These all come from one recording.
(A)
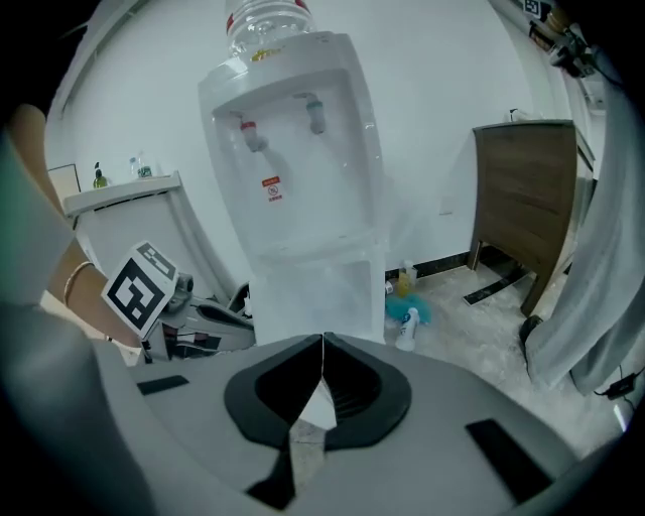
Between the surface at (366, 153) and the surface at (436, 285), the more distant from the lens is the surface at (436, 285).
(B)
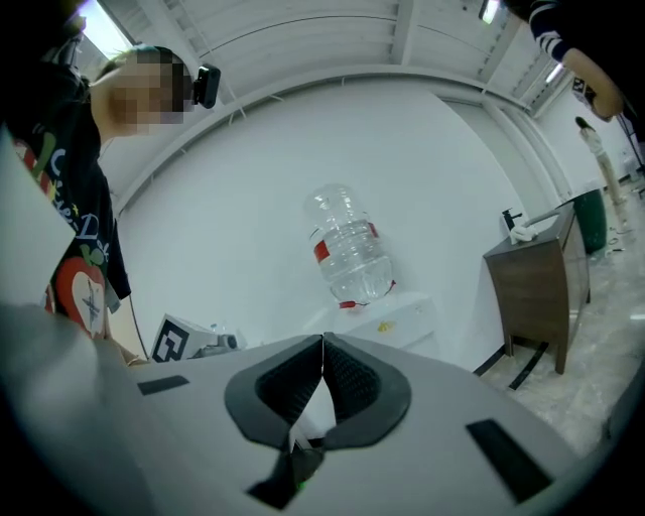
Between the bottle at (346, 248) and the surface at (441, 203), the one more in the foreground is the bottle at (346, 248).
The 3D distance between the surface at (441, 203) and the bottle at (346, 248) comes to 0.749 m.
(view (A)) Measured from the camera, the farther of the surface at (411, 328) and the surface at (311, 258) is the surface at (411, 328).
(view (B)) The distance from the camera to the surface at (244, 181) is 0.898 m.
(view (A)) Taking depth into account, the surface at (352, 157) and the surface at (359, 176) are 0.037 m apart.
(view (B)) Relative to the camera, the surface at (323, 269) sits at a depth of 0.507 m.
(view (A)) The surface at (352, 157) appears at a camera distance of 0.240 m.
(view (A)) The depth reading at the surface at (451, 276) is 0.701 m.
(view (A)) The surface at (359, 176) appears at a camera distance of 0.255 m.
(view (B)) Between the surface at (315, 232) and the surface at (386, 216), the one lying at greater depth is the surface at (386, 216).
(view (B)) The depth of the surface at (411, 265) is 0.706 m.
